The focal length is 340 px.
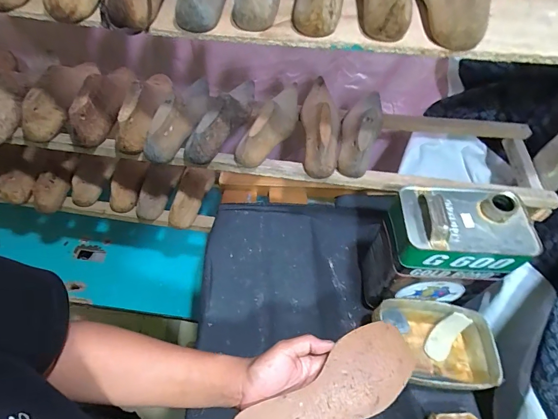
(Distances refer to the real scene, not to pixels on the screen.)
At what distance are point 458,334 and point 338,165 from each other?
0.363m

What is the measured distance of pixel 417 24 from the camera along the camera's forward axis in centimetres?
44.3

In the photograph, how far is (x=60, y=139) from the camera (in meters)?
0.583

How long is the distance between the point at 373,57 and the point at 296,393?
34.19 inches

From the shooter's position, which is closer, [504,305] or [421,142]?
[504,305]

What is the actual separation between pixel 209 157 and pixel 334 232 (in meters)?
0.328

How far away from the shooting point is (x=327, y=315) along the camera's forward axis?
0.646 meters

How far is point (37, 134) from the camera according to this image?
0.567m

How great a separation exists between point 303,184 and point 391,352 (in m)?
0.449

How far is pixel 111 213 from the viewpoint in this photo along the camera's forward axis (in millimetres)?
750

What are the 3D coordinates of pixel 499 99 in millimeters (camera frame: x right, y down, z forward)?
(486, -244, 795)

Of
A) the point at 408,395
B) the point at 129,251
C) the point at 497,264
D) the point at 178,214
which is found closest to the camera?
the point at 497,264

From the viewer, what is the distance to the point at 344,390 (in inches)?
15.61

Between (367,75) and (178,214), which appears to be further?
(367,75)

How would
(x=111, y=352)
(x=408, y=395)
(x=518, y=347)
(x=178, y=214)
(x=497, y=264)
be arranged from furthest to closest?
(x=518, y=347)
(x=178, y=214)
(x=408, y=395)
(x=497, y=264)
(x=111, y=352)

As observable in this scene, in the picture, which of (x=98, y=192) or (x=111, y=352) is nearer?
(x=111, y=352)

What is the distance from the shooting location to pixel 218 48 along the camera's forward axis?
2.739 ft

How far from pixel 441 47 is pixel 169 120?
0.411 m

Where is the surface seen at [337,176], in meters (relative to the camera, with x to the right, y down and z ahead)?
(0.100, -0.058, 0.600)

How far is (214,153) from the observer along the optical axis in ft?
1.932

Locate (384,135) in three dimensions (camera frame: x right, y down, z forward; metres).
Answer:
(0.335, -0.240, 1.119)

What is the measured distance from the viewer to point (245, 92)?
2.352 ft

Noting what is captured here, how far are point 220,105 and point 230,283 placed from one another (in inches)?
13.12
